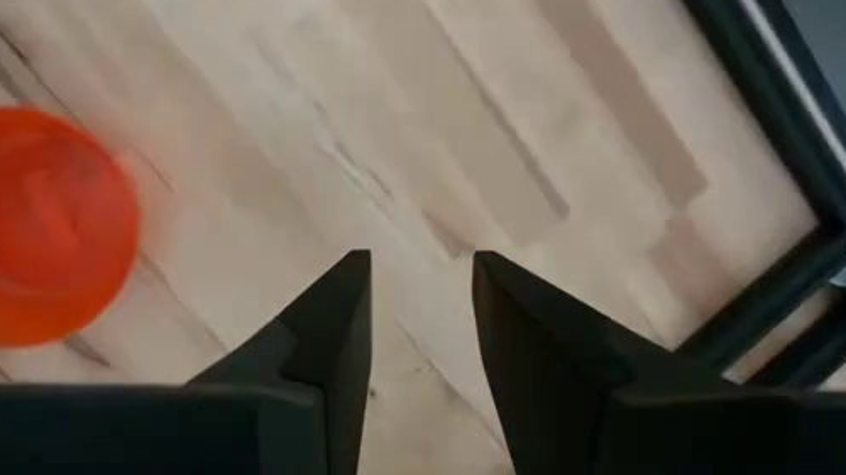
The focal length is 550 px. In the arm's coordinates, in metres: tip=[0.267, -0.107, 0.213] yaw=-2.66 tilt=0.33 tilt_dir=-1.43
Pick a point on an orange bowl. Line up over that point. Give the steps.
Orange bowl: pixel (7, 217)
Going straight down, the gripper lands at: (346, 190)
Offset right in the image ≈ -0.189 m
Offset up in the image ≈ -0.014 m
Image right, in the arm's axes = (cos(yaw), sin(yaw)) = (cos(-2.66), sin(-2.66)) = (-0.886, -0.463)
Image up, in the arm's axes = (-sin(yaw), cos(yaw)) = (0.463, -0.886)
Move = offset right * image right + offset up * image up = -0.189 * (-0.886, -0.463) + (-0.014) * (0.463, -0.886) = (0.161, 0.100) m
New position = tip + move = (0.267, -0.107) + (0.161, 0.100) = (0.428, -0.007) m
Distance to move = sqrt(0.161^2 + 0.100^2) = 0.190 m
Lined up to begin with (within 0.02 m)? 0.190 >= 0.02, so no
